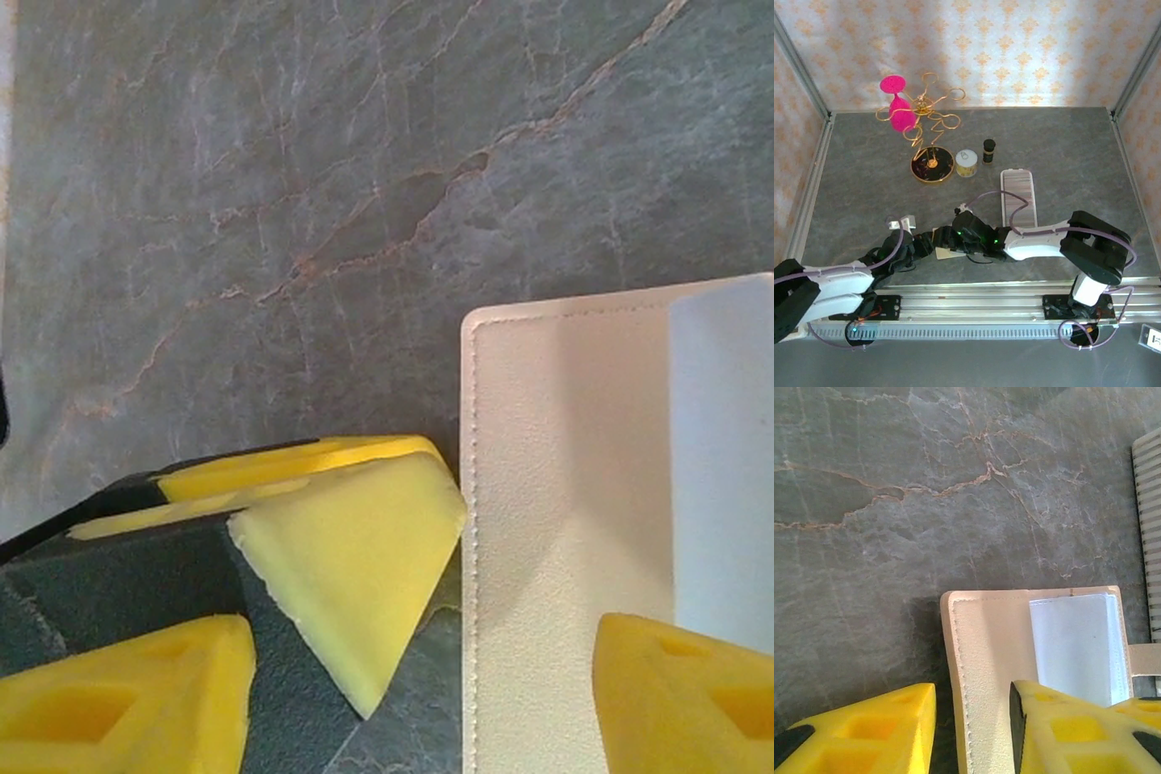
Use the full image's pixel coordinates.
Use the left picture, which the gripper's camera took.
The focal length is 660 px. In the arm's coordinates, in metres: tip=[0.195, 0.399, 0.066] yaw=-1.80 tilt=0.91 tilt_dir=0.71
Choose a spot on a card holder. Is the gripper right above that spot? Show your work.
Card holder: at (565, 556)
Where the gripper would land: (581, 593)
Gap right in the image ≈ -0.004 m
Gap up in the image ≈ 0.006 m
Image right, in the arm's axes = (cos(yaw), sin(yaw)) = (cos(-1.80), sin(-1.80)) = (-0.227, -0.974)
Image up, in the arm's axes = (-sin(yaw), cos(yaw)) = (0.974, -0.227)
Move = gap right * image right + gap up * image up = -0.004 * (-0.227, -0.974) + 0.006 * (0.974, -0.227) = (0.007, 0.003) m
New position = tip + move = (0.195, 0.399) + (0.007, 0.003) = (0.202, 0.402) m
Length of the move = sqrt(0.007^2 + 0.003^2) = 0.008 m
Lined up (within 0.02 m)? 0.008 < 0.02, so yes
